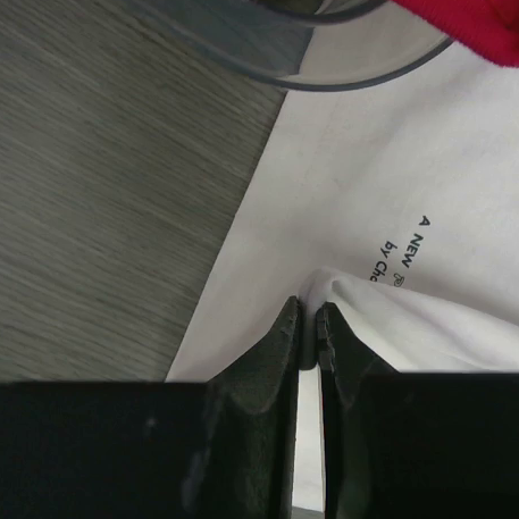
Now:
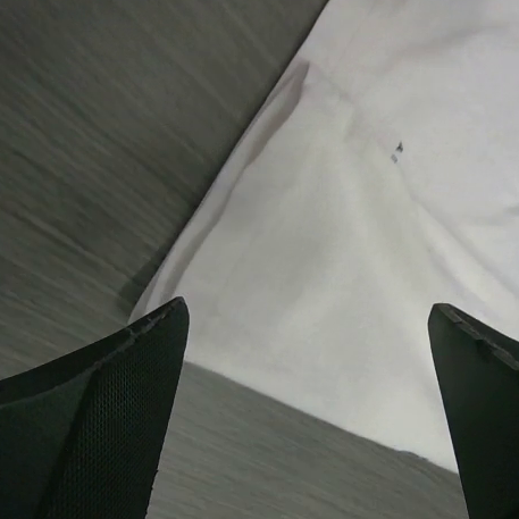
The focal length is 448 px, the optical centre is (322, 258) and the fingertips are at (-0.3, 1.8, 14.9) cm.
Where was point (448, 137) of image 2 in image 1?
[497, 191]
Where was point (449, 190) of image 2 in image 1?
[508, 254]
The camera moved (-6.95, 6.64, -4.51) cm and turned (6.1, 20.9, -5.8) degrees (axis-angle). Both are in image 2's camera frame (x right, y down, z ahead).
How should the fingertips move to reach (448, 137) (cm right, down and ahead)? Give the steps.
In image 1: (497, 191)
Lens distortion: small
Corrected for the turn = (497, 191) rotated by (-6.1, -20.9, 5.8) degrees = (328, 251)
Parallax in x = 328 - 448 = -120 px
Pixels from centre = 328 - 322 = 6 px
Depth = (focal length * move right - pixels from centre * move ahead) / parallax = (448 * (-6.95) - 6 * (-4.51)) / (-120) = (-3113.6 - (-27.06)) / (-120) = -3086.54 / (-120) = 25.7 cm
Right of the camera = (x - centre x) * depth / focal length = (448 - 322) * 25.7 / 448 = 7.2 cm
Down from the camera = (y - centre y) * depth / focal length = (137 - 258) * 25.7 / 448 = -6.9 cm
From the fingertips = (right, down, depth) - fingertips = (7.2, -6.9, 25.7) - (-0.3, 1.8, 14.9) = (7.5, -8.7, 10.8) cm
Would closing now pinch that exact spot? no
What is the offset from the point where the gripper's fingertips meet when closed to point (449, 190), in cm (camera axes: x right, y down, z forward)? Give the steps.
In image 1: (508, 254)
Lens distortion: small
Corrected for the turn = (508, 254) rotated by (-6.1, -20.9, 5.8) degrees = (333, 310)
Parallax in y = 310 - 190 = 120 px
Pixels from centre = 310 - 258 = 52 px
Depth = (focal length * move down - pixels from centre * move ahead) / parallax = (448 * 6.64 - 52 * (-4.51)) / 120 = (2974.72 - (-234.52)) / 120 = 3209.24 / 120 = 26.7 cm
Right of the camera = (x - centre x) * depth / focal length = (449 - 322) * 26.7 / 448 = 7.6 cm
Down from the camera = (y - centre y) * depth / focal length = (190 - 258) * 26.7 / 448 = -4.1 cm
From the fingertips = (right, down, depth) - fingertips = (7.6, -4.1, 26.7) - (-0.3, 1.8, 14.9) = (7.9, -5.9, 11.8) cm
Would closing now pinch that exact spot? no
